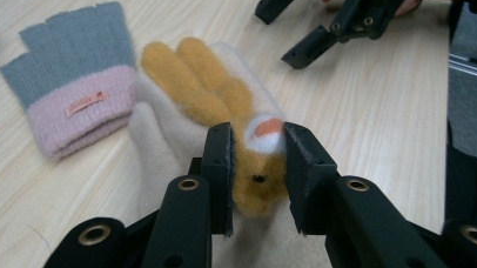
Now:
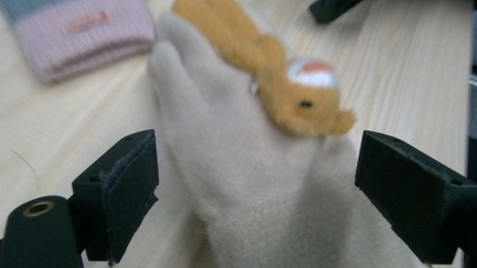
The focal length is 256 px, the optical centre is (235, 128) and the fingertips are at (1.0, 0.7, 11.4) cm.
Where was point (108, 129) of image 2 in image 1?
[108, 198]
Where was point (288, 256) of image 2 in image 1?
out of view
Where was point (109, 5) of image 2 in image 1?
[105, 84]
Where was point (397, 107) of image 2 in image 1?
[375, 149]
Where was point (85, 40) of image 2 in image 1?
[84, 120]
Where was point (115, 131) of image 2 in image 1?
[115, 198]
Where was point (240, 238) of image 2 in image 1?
out of view
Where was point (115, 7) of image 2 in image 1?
[110, 85]
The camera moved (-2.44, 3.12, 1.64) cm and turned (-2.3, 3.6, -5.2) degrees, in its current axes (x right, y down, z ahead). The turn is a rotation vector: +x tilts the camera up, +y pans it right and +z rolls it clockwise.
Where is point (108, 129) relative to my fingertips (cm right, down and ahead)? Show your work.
Match in image 1: (108, 198)
Lens distortion: small
Without the rotation = (108, 198) rotated by (2.3, -3.6, 5.2) degrees = (83, 177)
Shift in y = 177 - 129 = 48 px
Pixels from centre = 177 - 128 = 49 px
Depth = (focal length × move down - pixels from centre × move ahead) / shift = (256 × 3.12 - 49 × 1.64) / 48 = (798.72 - 80.36) / 48 = 718.36 / 48 = 15.0 cm
Right of the camera = (x - centre x) × depth / focal length = (108 - 235) × 15.0 / 256 = -7.4 cm
Down from the camera = (y - centre y) × depth / focal length = (129 - 128) × 15.0 / 256 = 0.1 cm
Offset = (right, down, depth) - fingertips = (-7.4, 0.1, 15.0) - (1.0, 0.7, 11.4) = (-8.4, -0.6, 3.6) cm
Between the fingers? no
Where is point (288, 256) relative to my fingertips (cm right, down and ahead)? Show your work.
Match in image 1: out of view, so can't triangulate
Depth ≈ 8.4 cm
Right of the camera = (x - centre x) × depth / focal length = (288 - 235) × 8.4 / 256 = 1.7 cm
Down from the camera = (y - centre y) × depth / focal length = (256 - 128) × 8.4 / 256 = 4.2 cm
Offset = (right, down, depth) - fingertips = (1.7, 4.2, 8.4) - (1.0, 0.7, 11.4) = (0.7, 3.5, -3.0) cm
Between the fingers? no
